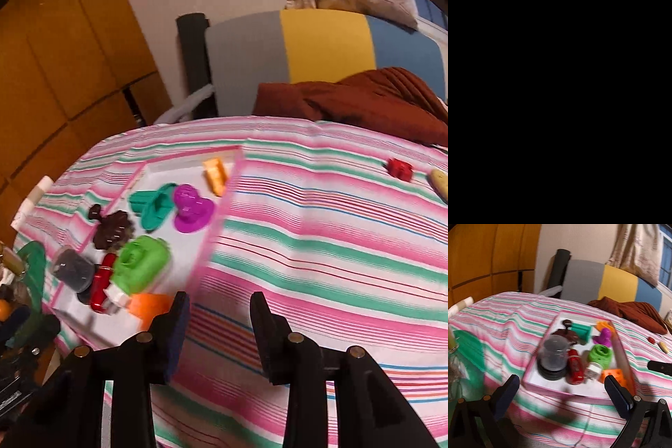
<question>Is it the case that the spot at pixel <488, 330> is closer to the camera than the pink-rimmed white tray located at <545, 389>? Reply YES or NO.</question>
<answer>NO</answer>
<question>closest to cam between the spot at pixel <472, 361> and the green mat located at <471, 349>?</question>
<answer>The spot at pixel <472, 361></answer>
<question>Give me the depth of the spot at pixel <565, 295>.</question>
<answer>Around 1.050 m</answer>
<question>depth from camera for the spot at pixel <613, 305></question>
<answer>Around 0.510 m</answer>
